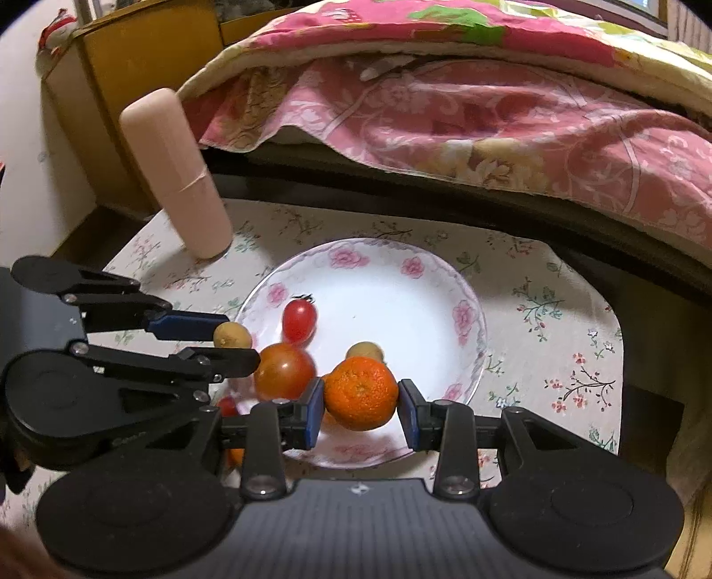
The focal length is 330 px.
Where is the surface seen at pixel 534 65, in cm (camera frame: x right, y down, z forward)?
(13.7, -19.1, 18.0)

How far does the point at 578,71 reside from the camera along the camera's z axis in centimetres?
16.6

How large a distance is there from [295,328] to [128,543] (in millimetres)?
213

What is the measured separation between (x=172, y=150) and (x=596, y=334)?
0.392m

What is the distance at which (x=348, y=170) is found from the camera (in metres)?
0.301

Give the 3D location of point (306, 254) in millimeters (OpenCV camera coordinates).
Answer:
(-45, -46, 276)

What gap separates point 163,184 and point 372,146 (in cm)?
19.3

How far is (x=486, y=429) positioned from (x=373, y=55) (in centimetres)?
26.9

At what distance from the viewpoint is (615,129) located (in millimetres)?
157

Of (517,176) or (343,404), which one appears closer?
(343,404)

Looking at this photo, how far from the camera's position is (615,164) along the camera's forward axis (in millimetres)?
165

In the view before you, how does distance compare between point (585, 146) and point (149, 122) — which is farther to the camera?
point (149, 122)

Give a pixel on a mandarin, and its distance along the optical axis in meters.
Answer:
(360, 392), 0.130 meters

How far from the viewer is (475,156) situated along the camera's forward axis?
0.652 ft

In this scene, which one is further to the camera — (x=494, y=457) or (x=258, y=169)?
(x=258, y=169)

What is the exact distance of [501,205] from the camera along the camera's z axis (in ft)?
0.808

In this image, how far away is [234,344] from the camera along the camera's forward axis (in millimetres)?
185

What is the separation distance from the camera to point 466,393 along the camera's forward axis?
185 millimetres
